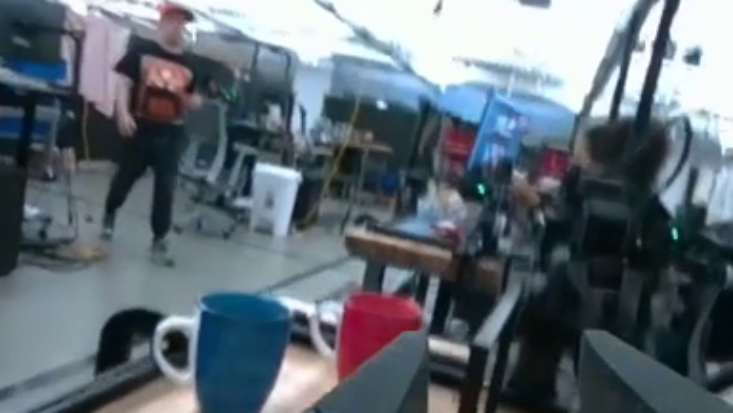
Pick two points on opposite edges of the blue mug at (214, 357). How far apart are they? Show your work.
Physical size: about 11.1 cm
Edge pixels: (198, 408), (236, 293)
Size in the image = sqrt((236 - 198)^2 + (408 - 293)^2) = 121 px
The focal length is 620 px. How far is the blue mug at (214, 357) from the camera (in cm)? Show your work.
Distance from the camera = focal length * physical size / size in the image = 620 * 11.1 / 121 = 56.9 cm
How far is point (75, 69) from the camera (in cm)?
439.8
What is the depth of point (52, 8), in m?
4.17
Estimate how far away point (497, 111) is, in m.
3.26
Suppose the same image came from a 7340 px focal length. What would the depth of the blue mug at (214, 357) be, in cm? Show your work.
Distance from the camera = focal length * physical size / size in the image = 7340 * 11.1 / 121 = 673.3 cm
